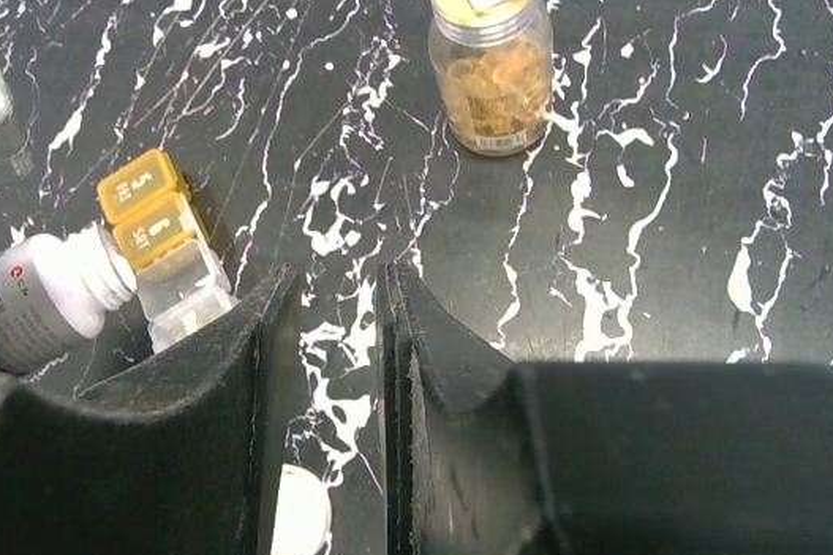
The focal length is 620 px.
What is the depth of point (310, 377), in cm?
28.4
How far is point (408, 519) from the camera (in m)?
0.076
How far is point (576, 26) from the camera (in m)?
0.317
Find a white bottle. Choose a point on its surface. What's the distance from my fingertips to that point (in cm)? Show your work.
Where the fingertips would meet: at (337, 275), depth ≈ 14.9 cm
White bottle: at (33, 301), depth ≈ 24.1 cm
Ahead = object depth − fingertip depth = 24.1 − 14.9 = 9.2 cm
Right of the fingertips ≈ -12.4 cm
Down from the fingertips ≈ 2.1 cm
Distance = √(ahead² + right² + down²) = √(9.2² + (-12.4)² + 2.1²) = 15.6 cm
